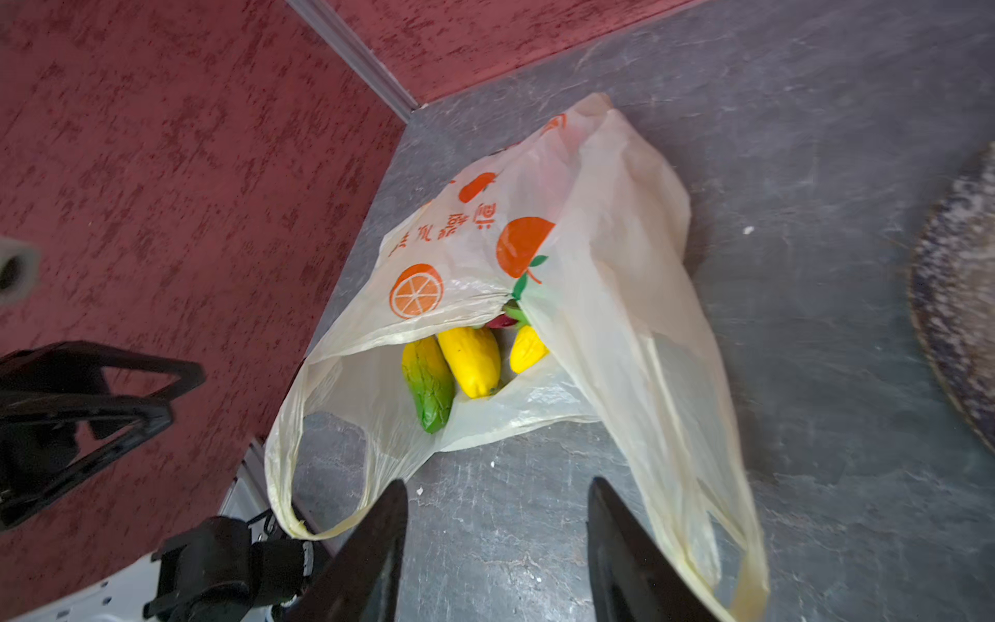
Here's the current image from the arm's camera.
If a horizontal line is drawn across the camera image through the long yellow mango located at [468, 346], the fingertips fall below it.
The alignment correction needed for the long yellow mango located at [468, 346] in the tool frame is 26 mm to the left and 106 mm down.
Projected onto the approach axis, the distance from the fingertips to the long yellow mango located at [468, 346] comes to 237 mm.
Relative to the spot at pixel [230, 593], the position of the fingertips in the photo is higher.
